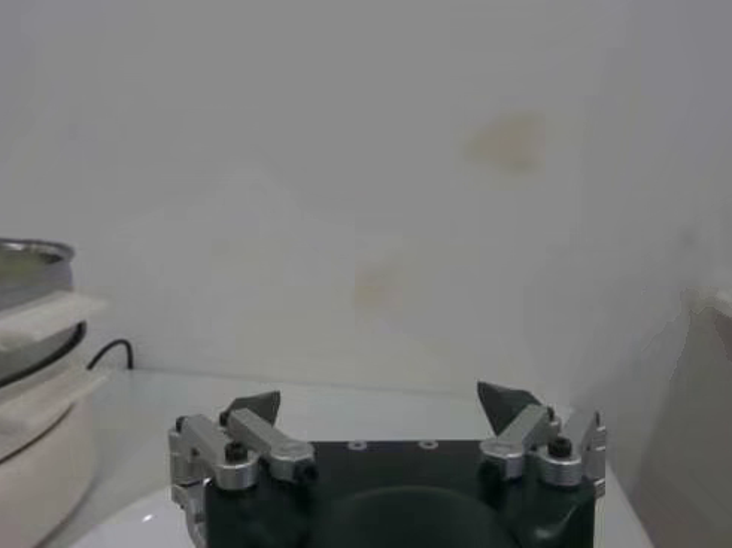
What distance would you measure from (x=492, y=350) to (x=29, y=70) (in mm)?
684

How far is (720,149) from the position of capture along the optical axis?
53.5cm

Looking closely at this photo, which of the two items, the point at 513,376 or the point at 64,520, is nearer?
the point at 64,520

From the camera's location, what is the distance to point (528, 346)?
2.016 feet

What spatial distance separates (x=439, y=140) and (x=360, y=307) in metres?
0.225

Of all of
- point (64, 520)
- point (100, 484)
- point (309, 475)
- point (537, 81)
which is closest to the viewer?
point (309, 475)

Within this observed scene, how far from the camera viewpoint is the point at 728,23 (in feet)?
1.665

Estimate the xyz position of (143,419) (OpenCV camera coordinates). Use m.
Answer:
(-0.263, 0.172, 0.572)

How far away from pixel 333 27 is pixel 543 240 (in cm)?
34.2

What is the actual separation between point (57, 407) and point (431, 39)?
0.501m

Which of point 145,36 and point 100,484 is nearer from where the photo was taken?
point 100,484

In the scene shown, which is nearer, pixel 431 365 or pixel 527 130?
pixel 527 130

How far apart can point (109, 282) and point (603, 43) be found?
67.2 cm

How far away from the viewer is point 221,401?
0.614 meters

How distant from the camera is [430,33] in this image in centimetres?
54.2

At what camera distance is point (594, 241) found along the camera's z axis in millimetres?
575

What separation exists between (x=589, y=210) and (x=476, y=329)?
0.192 m

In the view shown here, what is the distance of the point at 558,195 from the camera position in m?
0.567

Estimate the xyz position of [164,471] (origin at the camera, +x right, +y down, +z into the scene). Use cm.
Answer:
(-20.1, 19.6, 48.0)

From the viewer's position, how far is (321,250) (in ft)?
2.024

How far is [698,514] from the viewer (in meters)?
0.636

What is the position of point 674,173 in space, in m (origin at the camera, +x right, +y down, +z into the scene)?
(0.342, -0.111, 0.546)

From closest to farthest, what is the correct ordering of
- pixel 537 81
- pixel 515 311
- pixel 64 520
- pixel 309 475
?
pixel 309 475
pixel 64 520
pixel 537 81
pixel 515 311
